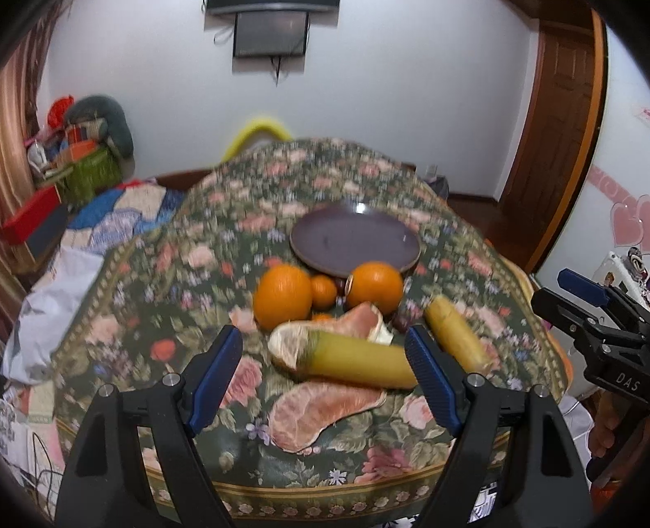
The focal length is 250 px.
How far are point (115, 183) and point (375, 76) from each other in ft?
5.856

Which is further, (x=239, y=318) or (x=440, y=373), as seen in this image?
(x=239, y=318)

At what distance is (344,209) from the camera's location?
43.7 cm

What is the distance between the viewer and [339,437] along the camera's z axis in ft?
0.536

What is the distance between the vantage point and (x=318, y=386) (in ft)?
0.606

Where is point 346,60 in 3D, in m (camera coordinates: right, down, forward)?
(0.128, -1.202, 1.134)

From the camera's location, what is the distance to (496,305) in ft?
1.051

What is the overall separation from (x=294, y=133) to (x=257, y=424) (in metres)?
1.556

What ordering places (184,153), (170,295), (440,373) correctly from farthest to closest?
(184,153) > (170,295) > (440,373)

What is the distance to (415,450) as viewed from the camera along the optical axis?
15.3cm

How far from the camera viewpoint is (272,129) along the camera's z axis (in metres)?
1.337

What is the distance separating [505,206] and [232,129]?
92.91 inches

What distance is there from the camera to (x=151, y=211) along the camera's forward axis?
74.3 centimetres

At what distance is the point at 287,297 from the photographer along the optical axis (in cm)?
22.7

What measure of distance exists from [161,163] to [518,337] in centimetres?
184.5

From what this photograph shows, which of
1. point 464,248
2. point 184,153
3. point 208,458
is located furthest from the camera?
point 184,153

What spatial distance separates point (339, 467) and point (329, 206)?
38.8 centimetres

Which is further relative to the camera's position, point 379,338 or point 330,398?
point 379,338

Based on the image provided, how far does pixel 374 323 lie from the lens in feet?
0.778

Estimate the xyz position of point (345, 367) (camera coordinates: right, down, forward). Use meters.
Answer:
(0.015, 0.078, 0.179)

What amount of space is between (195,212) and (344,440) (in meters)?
0.533

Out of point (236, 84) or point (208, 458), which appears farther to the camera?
point (236, 84)

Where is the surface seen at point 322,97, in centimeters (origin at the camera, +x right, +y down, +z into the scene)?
(-1.6, -100.2, 127.8)
